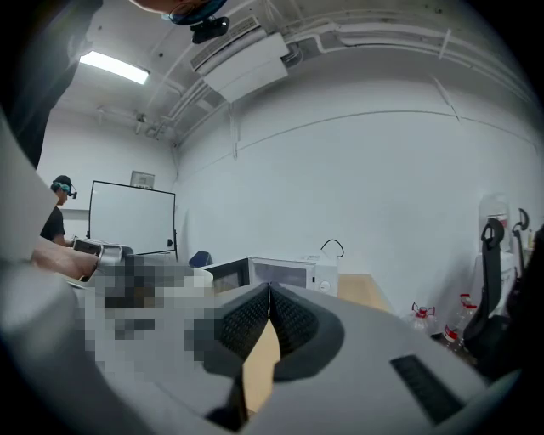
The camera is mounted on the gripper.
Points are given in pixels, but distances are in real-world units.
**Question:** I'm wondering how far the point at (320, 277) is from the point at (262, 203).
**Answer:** 0.90 m

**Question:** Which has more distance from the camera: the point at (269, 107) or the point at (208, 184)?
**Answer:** the point at (208, 184)

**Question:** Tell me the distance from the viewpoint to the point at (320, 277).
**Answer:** 0.42 m

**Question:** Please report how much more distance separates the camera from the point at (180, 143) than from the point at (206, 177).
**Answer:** 0.45 m

